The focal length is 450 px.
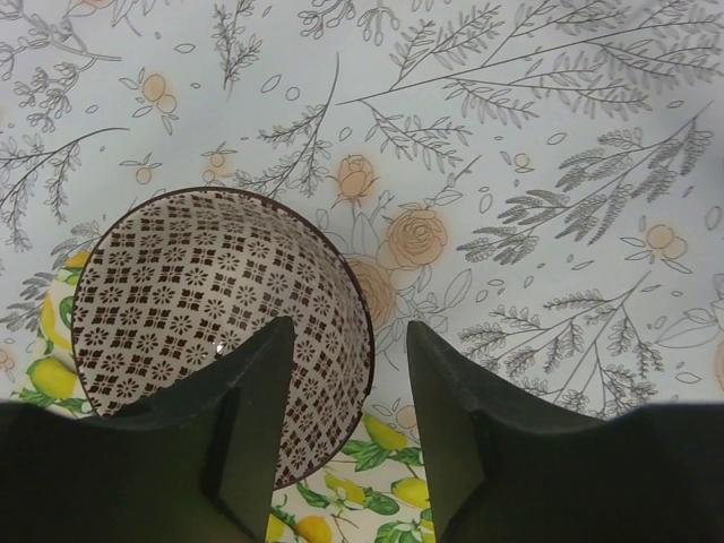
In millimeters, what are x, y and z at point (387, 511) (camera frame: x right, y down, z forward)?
(17, 119, 223)

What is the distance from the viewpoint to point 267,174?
21.1 cm

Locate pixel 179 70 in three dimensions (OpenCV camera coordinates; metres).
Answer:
(-0.083, -0.098, 0.210)

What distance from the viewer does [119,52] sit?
21.3 centimetres

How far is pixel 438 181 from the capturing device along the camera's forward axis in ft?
0.655

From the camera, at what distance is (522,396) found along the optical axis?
8.3cm

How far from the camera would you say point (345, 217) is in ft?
0.684

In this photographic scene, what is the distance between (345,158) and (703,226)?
0.514ft

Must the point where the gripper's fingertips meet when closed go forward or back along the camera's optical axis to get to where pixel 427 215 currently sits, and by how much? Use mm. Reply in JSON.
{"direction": "forward", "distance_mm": 53}

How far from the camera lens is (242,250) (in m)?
0.202

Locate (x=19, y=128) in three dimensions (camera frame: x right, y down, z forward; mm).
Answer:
(-173, -76, 227)

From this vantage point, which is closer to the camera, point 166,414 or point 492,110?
point 166,414

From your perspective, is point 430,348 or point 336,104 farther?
point 336,104

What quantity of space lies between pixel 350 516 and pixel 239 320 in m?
0.118

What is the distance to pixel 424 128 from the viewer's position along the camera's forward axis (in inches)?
7.75

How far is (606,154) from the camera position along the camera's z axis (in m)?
0.187

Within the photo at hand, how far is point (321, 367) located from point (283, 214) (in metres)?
0.080

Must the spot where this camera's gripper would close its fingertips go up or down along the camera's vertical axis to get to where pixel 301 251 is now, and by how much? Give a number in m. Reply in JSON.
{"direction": "up", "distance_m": 0.028}

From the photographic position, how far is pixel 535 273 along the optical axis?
0.199m

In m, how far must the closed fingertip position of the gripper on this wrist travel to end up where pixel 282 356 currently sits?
0.026

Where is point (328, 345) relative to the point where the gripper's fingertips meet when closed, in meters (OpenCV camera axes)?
(-0.010, 0.013, 0.050)

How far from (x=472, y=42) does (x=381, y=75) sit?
41mm

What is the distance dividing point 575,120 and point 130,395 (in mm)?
220

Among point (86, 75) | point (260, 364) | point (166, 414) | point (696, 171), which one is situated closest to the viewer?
point (166, 414)

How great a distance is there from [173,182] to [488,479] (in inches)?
8.06

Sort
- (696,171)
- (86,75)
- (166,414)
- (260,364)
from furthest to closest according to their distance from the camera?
1. (86,75)
2. (696,171)
3. (260,364)
4. (166,414)

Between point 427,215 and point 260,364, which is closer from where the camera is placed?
point 260,364
